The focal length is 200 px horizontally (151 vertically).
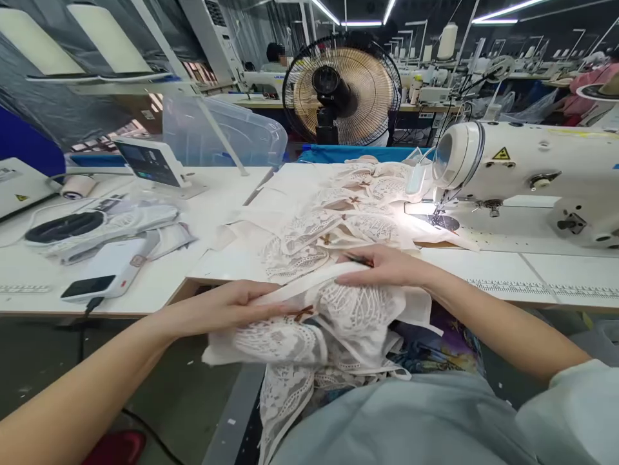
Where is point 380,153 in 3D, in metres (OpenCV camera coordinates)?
(0.292, -0.427, 0.788)

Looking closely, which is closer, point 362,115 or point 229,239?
point 229,239

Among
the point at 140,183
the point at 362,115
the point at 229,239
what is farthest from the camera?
the point at 362,115

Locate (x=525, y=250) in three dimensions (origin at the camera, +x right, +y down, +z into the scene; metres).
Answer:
(0.411, 0.046, 0.304)

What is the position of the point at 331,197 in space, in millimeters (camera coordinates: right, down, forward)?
(54, -107, 467)

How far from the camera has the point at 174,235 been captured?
0.515 meters

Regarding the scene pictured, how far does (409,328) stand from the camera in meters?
0.458

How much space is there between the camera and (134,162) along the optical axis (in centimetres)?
64.9

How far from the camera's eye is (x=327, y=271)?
256mm

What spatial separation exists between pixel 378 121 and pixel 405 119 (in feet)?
3.397

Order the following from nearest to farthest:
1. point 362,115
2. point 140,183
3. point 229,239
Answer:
point 229,239 < point 140,183 < point 362,115

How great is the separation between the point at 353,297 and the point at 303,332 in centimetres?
7.8

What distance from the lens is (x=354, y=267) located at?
249 millimetres

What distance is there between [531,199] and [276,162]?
32.74 inches

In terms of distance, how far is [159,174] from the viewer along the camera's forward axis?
620 mm

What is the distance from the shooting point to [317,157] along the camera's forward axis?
2.795 feet

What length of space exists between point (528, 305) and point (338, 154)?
0.853 m

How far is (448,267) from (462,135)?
0.884 ft

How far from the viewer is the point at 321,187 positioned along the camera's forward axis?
0.551 meters

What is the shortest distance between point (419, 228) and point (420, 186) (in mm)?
123

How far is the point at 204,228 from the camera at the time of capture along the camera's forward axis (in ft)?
1.680
